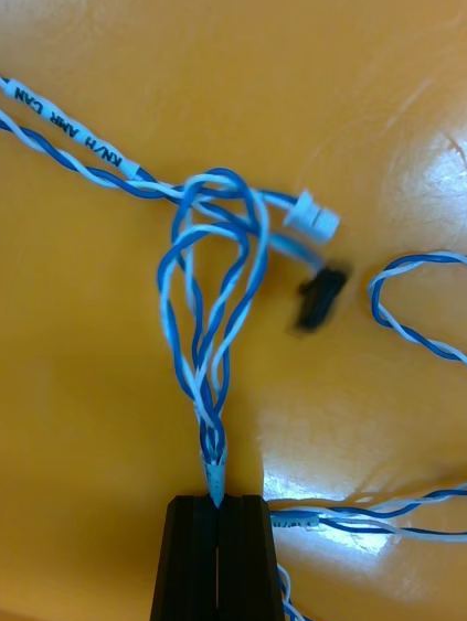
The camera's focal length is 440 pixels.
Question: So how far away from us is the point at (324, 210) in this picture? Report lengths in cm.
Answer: 7.7 cm.

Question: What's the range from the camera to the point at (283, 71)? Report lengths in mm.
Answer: 69 mm.

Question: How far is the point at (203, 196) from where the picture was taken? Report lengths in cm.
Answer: 7.4 cm.

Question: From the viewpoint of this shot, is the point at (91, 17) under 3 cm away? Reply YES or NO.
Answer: NO.

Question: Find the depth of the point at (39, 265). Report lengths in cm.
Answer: 7.9 cm.

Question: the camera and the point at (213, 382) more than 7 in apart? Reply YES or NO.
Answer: NO.

